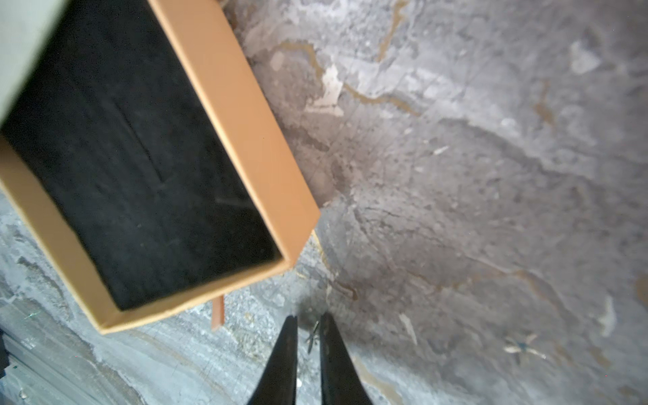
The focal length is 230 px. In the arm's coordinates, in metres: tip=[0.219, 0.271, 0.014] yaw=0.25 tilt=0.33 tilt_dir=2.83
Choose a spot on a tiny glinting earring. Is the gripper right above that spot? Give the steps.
Tiny glinting earring: pixel (312, 336)
Where the gripper would land: (314, 322)
Error right in the picture ≈ -0.001 m
Error up in the picture ≈ -0.008 m
Picture right, in the arm's axes = (cos(yaw), sin(yaw)) = (cos(0.25), sin(0.25)) = (0.969, 0.247)
Picture up, in the arm's axes = (-sin(yaw), cos(yaw)) = (-0.247, 0.969)
Move = error right * picture right + error up * picture up = -0.001 * (0.969, 0.247) + (-0.008) * (-0.247, 0.969) = (0.001, -0.008) m
Goal = tip + move = (0.219, 0.271) + (0.001, -0.008) = (0.220, 0.263) m
Length of the move = sqrt(0.001^2 + (-0.008)^2) = 0.008 m
Lined up (within 0.02 m)? 0.008 < 0.02, so yes
